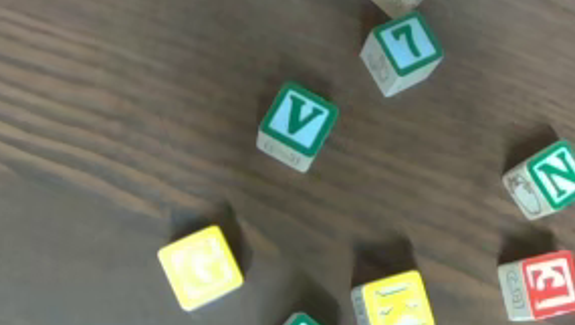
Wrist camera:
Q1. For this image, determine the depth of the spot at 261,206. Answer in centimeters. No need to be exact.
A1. 34 cm.

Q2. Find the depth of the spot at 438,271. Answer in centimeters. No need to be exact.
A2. 34 cm.

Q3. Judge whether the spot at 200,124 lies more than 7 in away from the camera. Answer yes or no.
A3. Yes.

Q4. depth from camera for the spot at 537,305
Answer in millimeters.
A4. 313 mm.

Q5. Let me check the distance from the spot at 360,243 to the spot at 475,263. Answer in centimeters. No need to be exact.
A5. 6 cm.

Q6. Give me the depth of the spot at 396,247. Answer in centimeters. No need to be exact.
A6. 34 cm.

